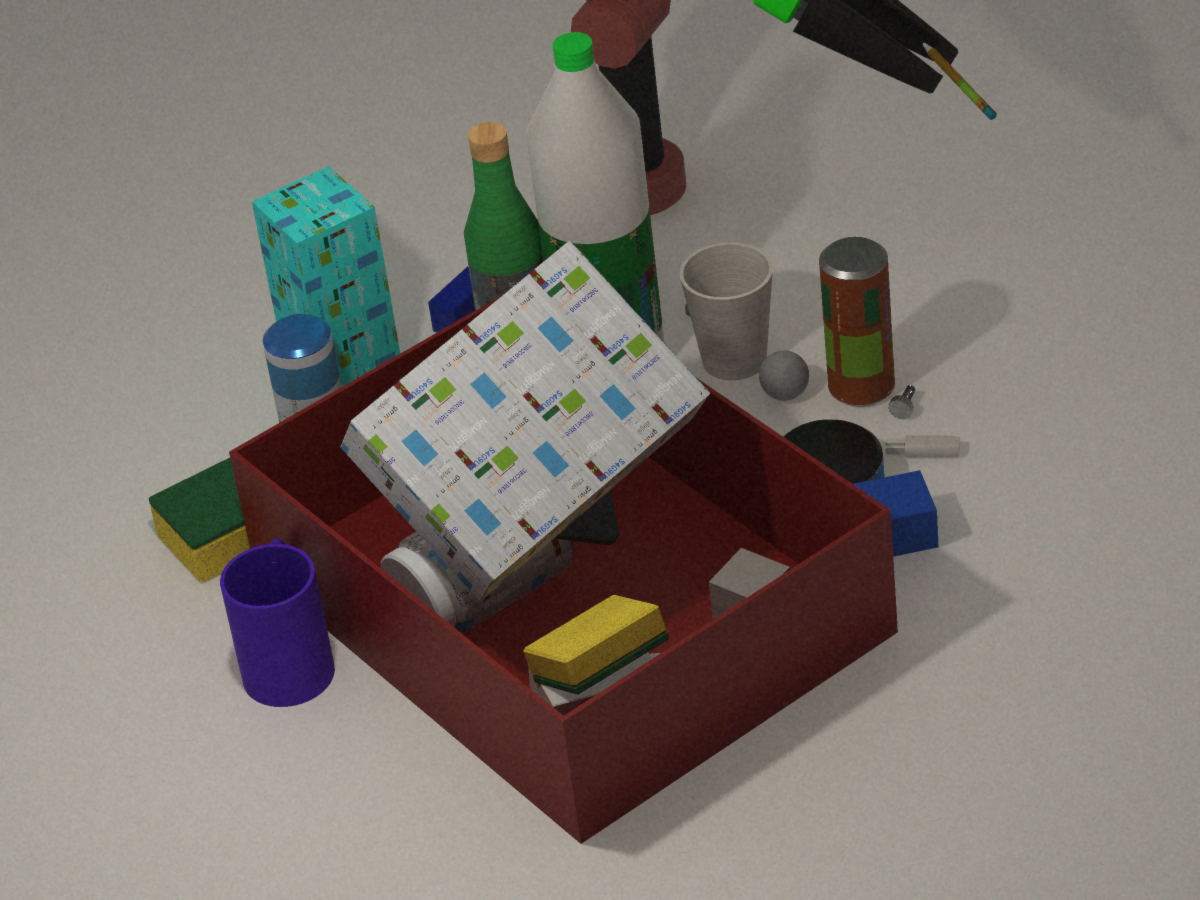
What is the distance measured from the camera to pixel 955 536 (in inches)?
102.66

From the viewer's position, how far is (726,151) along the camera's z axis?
3014 mm

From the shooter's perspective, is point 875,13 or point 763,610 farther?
point 875,13

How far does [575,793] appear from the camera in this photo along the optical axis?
237.4 cm

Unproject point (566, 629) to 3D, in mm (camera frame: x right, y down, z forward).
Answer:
(-24, 127, 2452)

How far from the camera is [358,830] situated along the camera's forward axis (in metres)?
2.436

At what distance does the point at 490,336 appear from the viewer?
2.475m

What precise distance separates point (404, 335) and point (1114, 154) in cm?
62.8

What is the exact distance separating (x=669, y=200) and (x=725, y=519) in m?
0.407

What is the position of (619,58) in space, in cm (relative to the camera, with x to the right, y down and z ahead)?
(1.6, -32.2, 285.1)

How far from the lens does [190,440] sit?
2785 mm

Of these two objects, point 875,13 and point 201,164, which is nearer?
point 875,13

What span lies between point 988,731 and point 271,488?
0.553 m

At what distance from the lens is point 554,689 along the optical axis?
244.2cm

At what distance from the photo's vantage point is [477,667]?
2.400m

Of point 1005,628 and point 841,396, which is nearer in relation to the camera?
point 1005,628

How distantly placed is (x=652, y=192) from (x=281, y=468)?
1.594 ft
